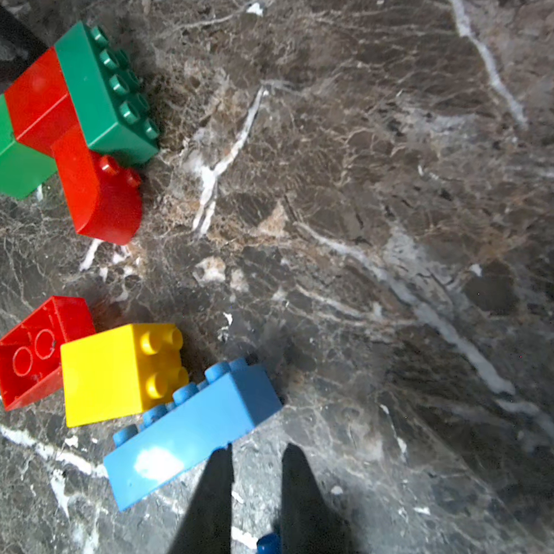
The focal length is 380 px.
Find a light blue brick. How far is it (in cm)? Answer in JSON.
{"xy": [189, 441], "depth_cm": 13.2}
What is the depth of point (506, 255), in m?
0.132
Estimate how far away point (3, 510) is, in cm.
20.1
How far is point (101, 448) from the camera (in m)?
0.184
